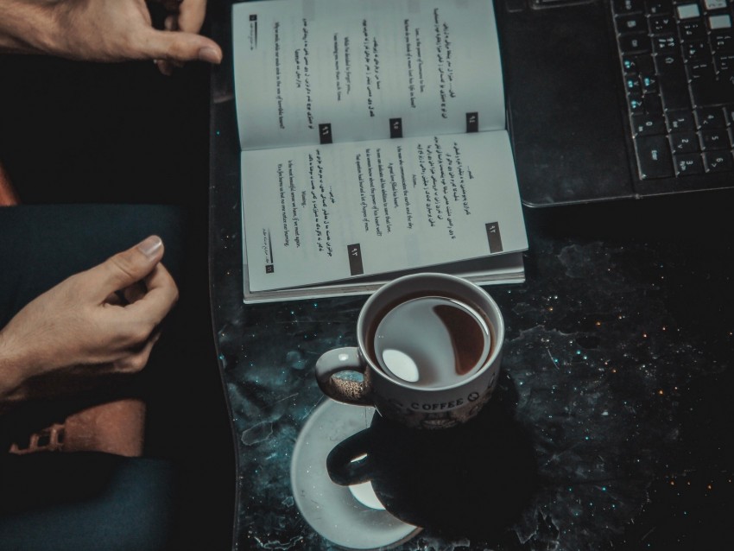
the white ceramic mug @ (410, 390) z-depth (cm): 59.9
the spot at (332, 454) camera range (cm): 67.4
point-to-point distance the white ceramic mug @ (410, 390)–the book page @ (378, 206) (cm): 17.9
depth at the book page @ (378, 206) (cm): 73.6
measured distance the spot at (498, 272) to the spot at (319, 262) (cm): 12.2
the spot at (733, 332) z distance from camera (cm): 69.2
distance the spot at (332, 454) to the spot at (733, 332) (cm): 27.4
